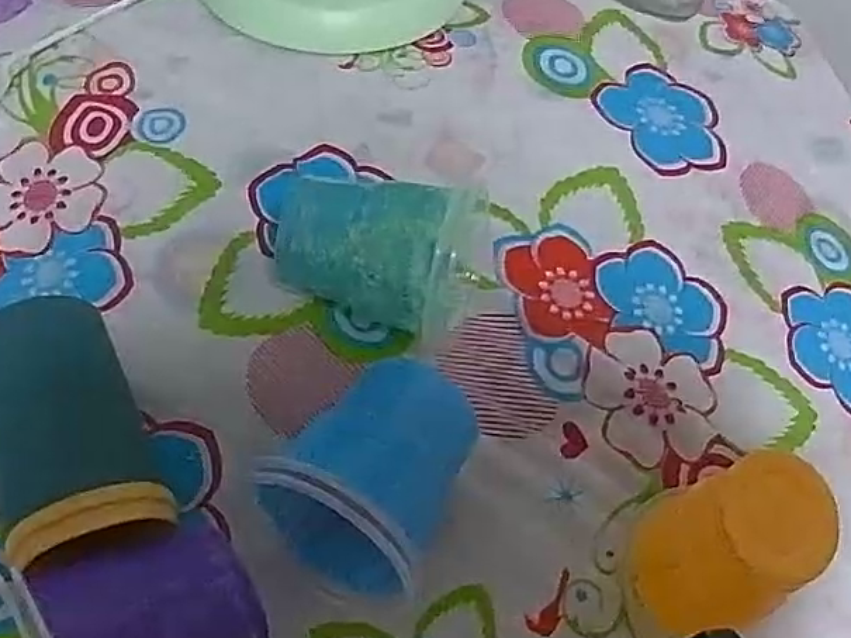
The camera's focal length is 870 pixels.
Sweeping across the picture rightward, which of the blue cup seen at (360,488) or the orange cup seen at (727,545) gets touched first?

the blue cup

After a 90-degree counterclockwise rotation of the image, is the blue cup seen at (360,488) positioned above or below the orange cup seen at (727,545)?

below

